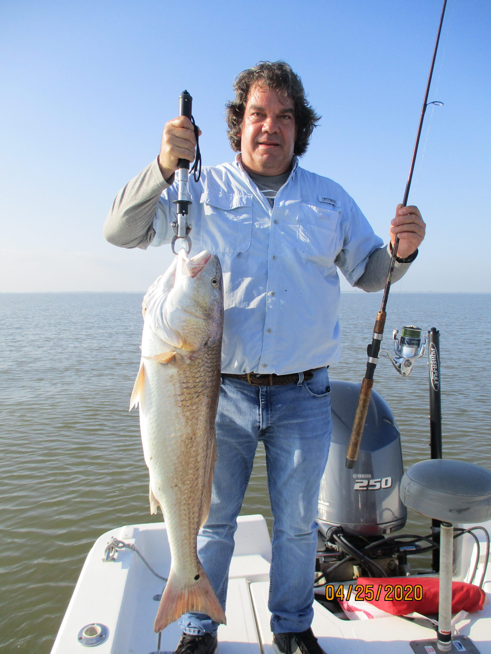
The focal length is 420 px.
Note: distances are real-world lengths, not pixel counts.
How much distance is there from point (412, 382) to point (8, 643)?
36.7 ft

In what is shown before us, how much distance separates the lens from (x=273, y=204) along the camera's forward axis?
8.04ft

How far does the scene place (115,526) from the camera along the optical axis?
569 cm

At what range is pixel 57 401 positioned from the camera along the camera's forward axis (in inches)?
429

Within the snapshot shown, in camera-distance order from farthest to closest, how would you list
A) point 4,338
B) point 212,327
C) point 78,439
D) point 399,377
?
point 4,338 → point 399,377 → point 78,439 → point 212,327

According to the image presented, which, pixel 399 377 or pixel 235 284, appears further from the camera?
pixel 399 377

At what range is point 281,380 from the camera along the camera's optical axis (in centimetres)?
234

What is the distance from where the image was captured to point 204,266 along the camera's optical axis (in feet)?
7.03

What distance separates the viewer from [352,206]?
2.69m

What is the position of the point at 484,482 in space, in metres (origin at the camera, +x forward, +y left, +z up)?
(2.05, -1.15, -0.75)

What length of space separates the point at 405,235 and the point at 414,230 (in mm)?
55

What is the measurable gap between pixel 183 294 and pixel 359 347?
16173mm

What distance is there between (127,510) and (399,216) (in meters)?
5.53

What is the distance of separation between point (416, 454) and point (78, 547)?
573cm

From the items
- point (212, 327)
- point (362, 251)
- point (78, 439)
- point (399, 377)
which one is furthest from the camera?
point (399, 377)

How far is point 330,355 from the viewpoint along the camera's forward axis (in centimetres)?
248

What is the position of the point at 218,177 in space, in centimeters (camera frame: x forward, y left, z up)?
(251, 16, 88)

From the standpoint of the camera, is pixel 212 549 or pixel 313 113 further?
pixel 313 113

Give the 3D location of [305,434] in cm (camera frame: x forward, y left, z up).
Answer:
(235, -33, -60)

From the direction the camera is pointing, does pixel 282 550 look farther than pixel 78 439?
No

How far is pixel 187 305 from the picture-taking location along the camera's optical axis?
211 centimetres

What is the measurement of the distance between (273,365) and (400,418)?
8134 mm

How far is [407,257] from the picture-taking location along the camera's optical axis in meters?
2.58
